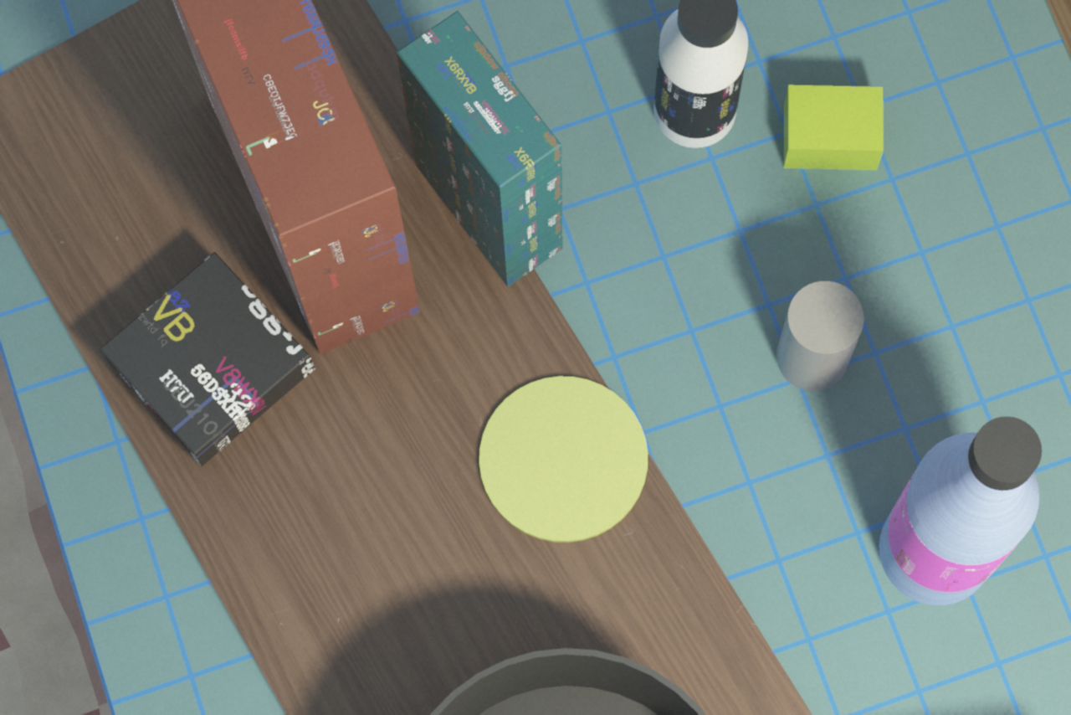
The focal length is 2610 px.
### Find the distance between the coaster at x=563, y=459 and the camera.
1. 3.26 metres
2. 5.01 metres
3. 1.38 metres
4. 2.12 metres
3

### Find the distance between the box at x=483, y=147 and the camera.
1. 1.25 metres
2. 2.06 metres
1

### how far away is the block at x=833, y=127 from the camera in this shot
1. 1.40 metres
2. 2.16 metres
1

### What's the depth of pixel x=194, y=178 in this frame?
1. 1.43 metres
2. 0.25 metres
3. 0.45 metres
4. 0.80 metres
1

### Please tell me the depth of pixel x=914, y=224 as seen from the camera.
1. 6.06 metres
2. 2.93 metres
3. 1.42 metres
3

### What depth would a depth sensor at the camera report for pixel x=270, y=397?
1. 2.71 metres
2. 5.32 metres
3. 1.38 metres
3

